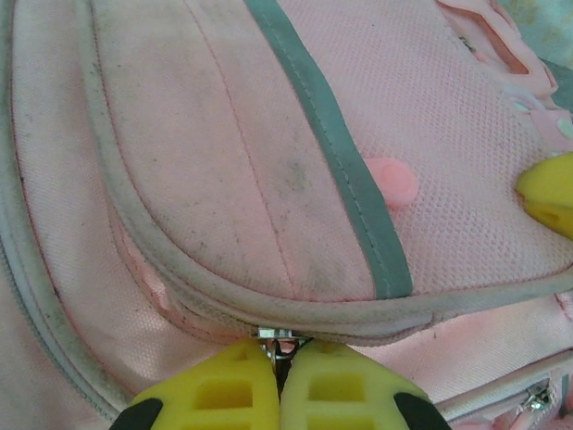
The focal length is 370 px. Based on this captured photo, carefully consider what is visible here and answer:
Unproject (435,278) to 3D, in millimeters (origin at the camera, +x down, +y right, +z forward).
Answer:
(16, 38, 91)

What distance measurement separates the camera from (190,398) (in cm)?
6.4

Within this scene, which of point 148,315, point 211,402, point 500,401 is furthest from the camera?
point 500,401

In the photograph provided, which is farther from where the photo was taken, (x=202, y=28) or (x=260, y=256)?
(x=202, y=28)

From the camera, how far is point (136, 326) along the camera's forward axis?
0.097m

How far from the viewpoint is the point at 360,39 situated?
12.9cm

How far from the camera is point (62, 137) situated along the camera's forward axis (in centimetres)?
11.0

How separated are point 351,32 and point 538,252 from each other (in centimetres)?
9.4

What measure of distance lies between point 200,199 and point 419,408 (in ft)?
0.208

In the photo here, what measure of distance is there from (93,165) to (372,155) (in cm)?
8.3

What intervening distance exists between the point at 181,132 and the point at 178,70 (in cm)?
2.1

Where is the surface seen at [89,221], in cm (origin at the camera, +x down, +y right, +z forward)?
(0.2, -5.7, 10.3)

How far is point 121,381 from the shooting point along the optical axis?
97 millimetres

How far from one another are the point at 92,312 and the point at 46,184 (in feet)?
0.129

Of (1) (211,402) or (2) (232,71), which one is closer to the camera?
(1) (211,402)

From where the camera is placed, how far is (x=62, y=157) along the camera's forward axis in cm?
10.7

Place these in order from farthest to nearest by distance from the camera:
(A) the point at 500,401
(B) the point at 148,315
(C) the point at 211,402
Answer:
1. (A) the point at 500,401
2. (B) the point at 148,315
3. (C) the point at 211,402

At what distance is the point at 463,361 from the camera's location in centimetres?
12.3

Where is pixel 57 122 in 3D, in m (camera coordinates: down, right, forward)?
(-0.028, -0.070, 0.111)

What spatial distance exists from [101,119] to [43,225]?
35mm

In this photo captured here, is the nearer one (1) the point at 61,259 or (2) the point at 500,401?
(1) the point at 61,259

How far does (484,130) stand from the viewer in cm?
12.5

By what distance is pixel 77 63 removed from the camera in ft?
0.387
